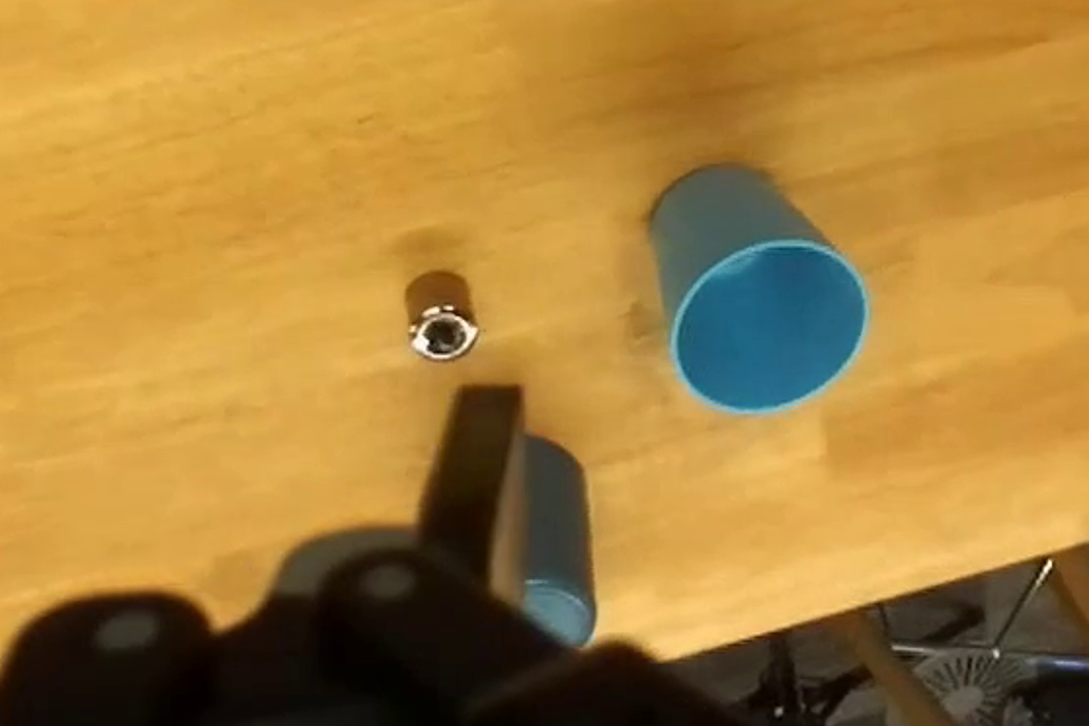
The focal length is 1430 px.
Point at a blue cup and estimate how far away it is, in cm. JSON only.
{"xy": [775, 295], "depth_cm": 58.9}
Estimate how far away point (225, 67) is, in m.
0.519
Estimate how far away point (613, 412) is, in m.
0.640
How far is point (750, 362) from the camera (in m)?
0.577
